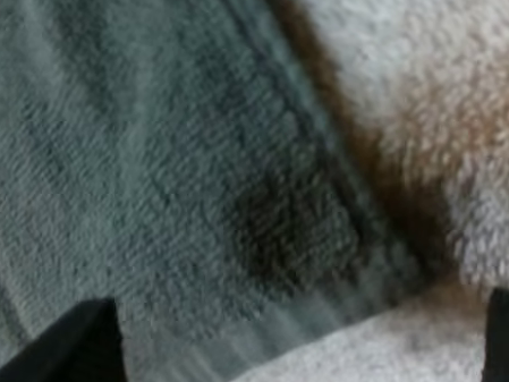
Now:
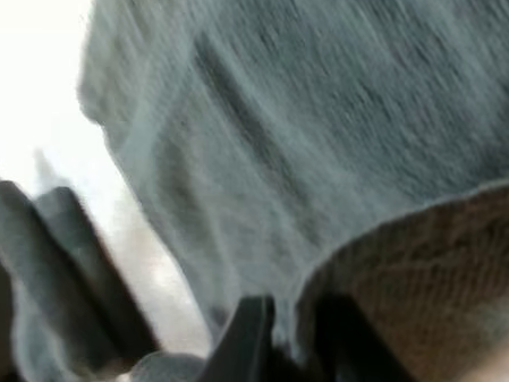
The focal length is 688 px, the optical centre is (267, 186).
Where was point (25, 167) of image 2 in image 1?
out of view
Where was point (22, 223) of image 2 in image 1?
out of view
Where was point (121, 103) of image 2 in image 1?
out of view
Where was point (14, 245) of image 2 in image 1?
out of view
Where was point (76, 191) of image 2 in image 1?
out of view
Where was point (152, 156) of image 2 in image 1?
out of view
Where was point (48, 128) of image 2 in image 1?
out of view
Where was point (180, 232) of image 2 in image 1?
out of view
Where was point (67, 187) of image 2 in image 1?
out of view
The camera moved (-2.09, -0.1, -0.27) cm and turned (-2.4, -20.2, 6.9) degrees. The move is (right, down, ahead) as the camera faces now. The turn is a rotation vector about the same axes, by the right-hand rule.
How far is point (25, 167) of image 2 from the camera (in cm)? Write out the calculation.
Same point in image 1: out of view, so can't triangulate
Depth by eye ≈ 66.2 cm
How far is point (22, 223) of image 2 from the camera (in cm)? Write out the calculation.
Same point in image 1: out of view, so can't triangulate
Depth by eye ≈ 51.5 cm
